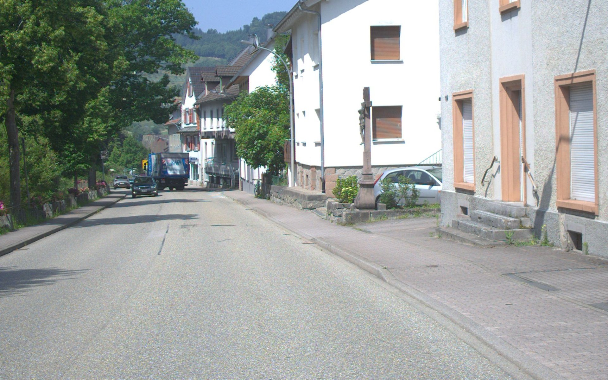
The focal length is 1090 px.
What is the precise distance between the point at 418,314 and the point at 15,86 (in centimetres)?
2402

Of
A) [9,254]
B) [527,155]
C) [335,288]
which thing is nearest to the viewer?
[335,288]

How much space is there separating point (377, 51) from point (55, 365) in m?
32.5

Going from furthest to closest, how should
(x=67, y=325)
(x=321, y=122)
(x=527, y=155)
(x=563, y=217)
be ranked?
(x=321, y=122) → (x=527, y=155) → (x=563, y=217) → (x=67, y=325)

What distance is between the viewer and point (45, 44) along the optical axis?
111 ft

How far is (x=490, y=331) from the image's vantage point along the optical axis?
10.3 m

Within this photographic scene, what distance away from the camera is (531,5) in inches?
803

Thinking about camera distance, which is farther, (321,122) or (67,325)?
(321,122)

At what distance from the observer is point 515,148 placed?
2178cm

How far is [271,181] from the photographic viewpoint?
67679 millimetres

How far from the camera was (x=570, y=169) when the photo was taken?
18.4 metres

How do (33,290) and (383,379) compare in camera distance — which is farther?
(33,290)

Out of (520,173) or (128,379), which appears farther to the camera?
(520,173)

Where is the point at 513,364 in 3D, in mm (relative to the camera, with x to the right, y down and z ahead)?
(1728, 1447, 8870)

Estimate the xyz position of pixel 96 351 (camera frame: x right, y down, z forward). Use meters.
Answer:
(-1.79, 1.43, 9.47)

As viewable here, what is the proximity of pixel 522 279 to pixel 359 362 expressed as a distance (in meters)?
6.35

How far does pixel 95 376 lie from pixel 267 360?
5.03 feet

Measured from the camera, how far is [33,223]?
33.9 metres

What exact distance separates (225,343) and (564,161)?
413 inches

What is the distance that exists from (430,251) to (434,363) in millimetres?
10273

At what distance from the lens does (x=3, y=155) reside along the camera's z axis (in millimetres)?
37313

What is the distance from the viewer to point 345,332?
1057 centimetres

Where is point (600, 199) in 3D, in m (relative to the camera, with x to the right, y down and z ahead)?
(4.84, 0.20, 17.55)
